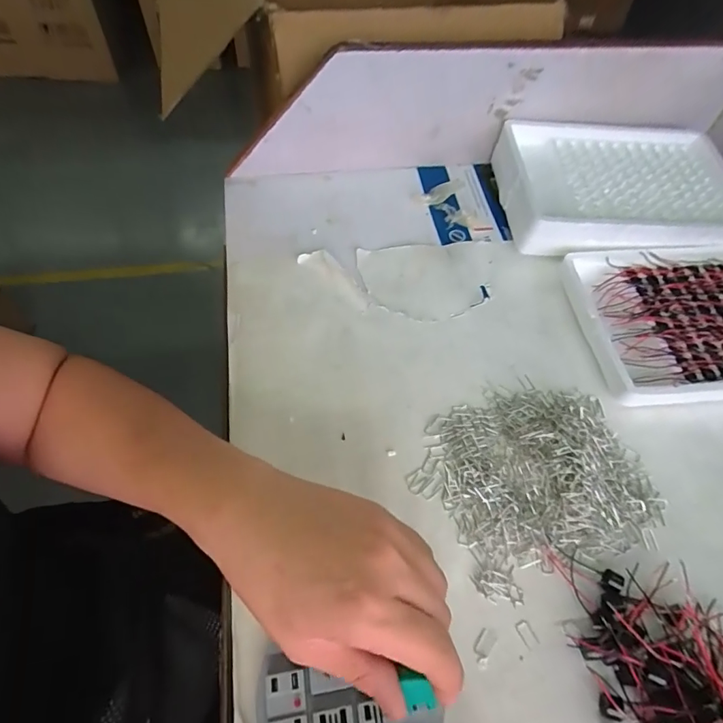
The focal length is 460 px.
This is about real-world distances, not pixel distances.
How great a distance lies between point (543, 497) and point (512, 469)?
0.093 ft

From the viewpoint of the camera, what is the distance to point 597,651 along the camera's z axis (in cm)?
28.2

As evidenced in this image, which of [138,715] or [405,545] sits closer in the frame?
[405,545]

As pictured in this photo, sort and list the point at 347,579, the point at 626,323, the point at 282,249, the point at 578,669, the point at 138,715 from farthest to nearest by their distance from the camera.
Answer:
the point at 282,249
the point at 626,323
the point at 138,715
the point at 578,669
the point at 347,579

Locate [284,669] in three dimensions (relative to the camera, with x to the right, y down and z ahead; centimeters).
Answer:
(-4.3, 17.0, 25.9)

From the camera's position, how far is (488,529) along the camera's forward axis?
32.1 cm

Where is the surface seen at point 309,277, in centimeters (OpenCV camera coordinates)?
(-5.0, -8.1, 43.7)

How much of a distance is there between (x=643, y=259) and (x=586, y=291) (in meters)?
0.073

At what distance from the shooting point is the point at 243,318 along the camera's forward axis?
406 millimetres

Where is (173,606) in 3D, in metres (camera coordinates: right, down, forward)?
(-0.141, 0.183, 0.350)

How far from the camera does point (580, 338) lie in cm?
41.2

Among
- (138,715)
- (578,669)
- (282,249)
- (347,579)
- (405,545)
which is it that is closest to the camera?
(347,579)

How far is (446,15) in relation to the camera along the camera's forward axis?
50.0 centimetres

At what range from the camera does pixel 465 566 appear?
311mm

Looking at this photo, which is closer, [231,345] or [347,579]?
[347,579]

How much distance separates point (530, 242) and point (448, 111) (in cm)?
16.6

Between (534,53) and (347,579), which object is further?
(534,53)

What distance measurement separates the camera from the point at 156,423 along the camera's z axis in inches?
11.89

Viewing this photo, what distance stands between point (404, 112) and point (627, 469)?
1.278 feet

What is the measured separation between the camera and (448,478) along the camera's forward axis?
34.0 centimetres

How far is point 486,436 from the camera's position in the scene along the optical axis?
35.8cm

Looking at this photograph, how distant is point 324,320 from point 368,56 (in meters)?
0.247

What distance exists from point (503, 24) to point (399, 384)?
0.467 metres
